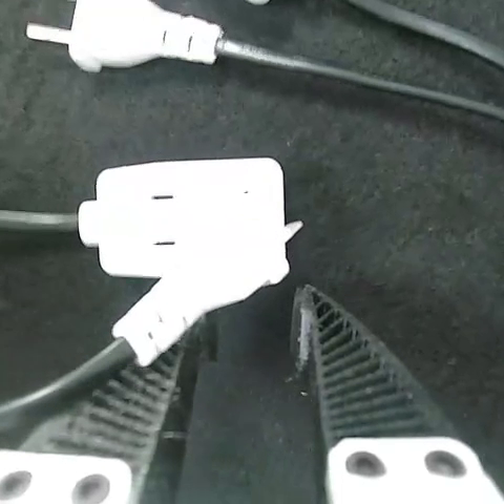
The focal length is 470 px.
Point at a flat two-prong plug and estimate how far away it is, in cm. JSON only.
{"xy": [134, 37], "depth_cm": 12.7}
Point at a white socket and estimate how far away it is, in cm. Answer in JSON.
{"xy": [187, 215], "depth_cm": 11.7}
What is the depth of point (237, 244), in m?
0.116
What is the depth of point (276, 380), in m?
0.136
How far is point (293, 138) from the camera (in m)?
0.133
